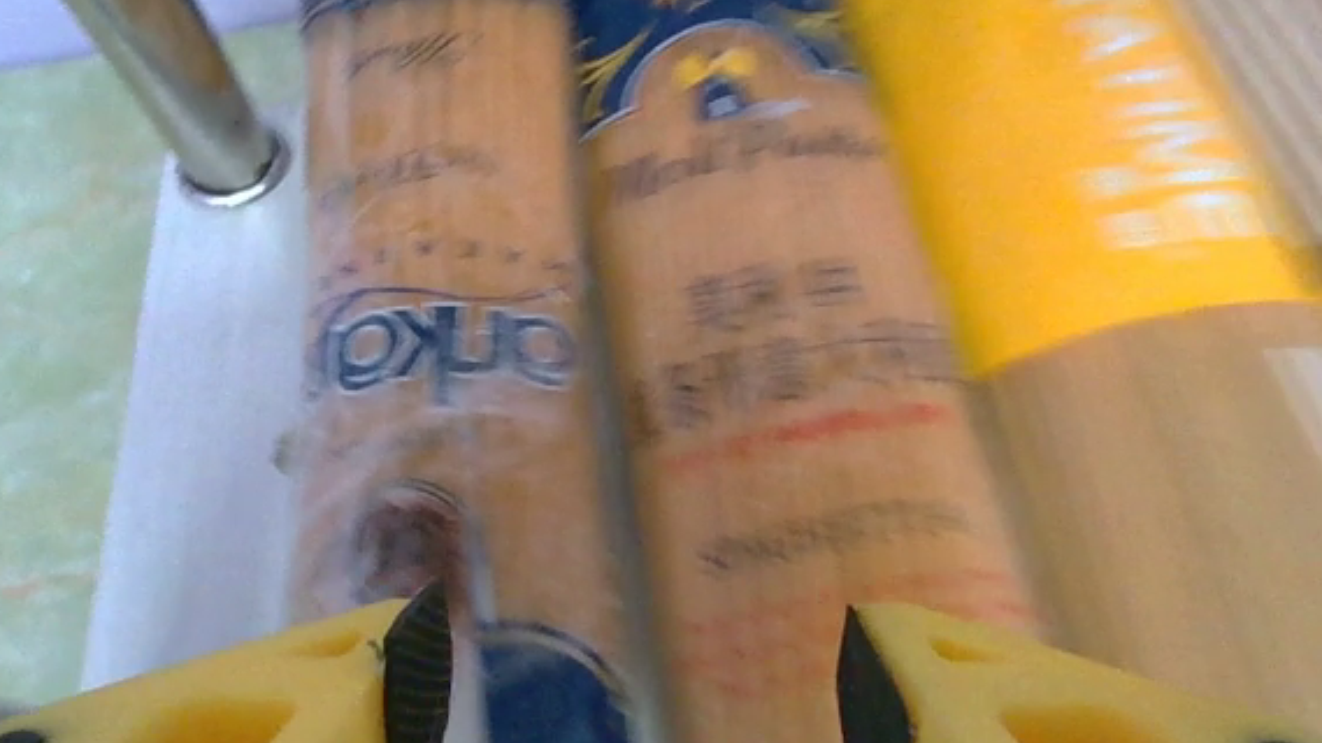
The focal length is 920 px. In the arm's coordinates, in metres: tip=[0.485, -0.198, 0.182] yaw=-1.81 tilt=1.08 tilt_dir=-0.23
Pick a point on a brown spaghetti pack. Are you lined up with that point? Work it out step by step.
Brown spaghetti pack: pixel (812, 479)
Going straight down, the gripper lands at: (654, 710)
Error right in the image ≈ 0.029 m
Error up in the image ≈ 0.038 m
Image right, in the arm's axes = (cos(yaw), sin(yaw)) = (cos(-1.81), sin(-1.81)) = (-0.237, -0.972)
Image up, in the arm's axes = (-sin(yaw), cos(yaw)) = (0.972, -0.237)
Move = error right × image right + error up × image up = 0.029 × (-0.237, -0.972) + 0.038 × (0.972, -0.237) = (0.030, -0.037) m
Goal = tip + move = (0.485, -0.198) + (0.030, -0.037) = (0.515, -0.235) m
Distance to move = √(0.030² + (-0.037)²) = 0.048 m
Lined up (within 0.02 m)? 0.048 ≥ 0.02, so no
